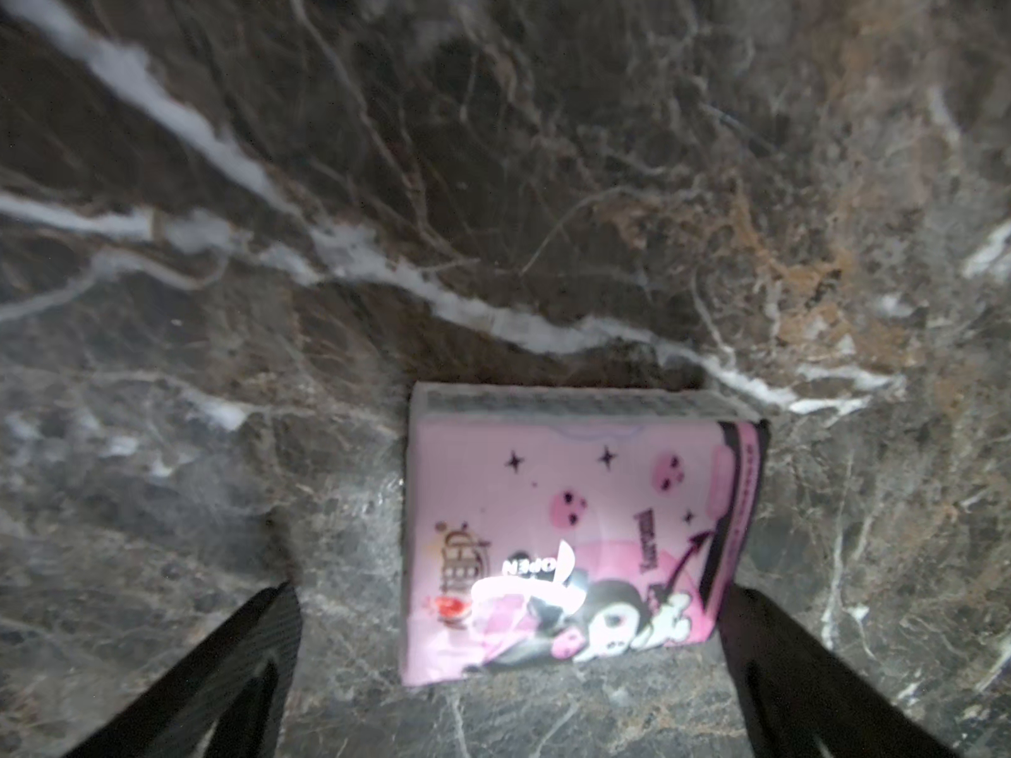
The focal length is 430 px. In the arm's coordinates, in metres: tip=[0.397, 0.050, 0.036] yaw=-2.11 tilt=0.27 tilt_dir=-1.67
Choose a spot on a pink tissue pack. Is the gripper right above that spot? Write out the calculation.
Pink tissue pack: at (579, 526)
Where the gripper would land: (518, 607)
Error right in the image ~ 0.009 m
Error up in the image ~ 0.028 m
Image right, in the arm's axes = (cos(yaw), sin(yaw)) = (cos(-2.11), sin(-2.11)) = (-0.513, -0.858)
Image up, in the arm's axes = (-sin(yaw), cos(yaw)) = (0.858, -0.513)
Move = error right * image right + error up * image up = 0.009 * (-0.513, -0.858) + 0.028 * (0.858, -0.513) = (0.019, -0.022) m
Target = tip + move = (0.397, 0.050) + (0.019, -0.022) = (0.416, 0.028) m
Length of the move = sqrt(0.019**2 + (-0.022)**2) = 0.029 m
Lined up (within 0.02 m)? 0.029 >= 0.02, so no
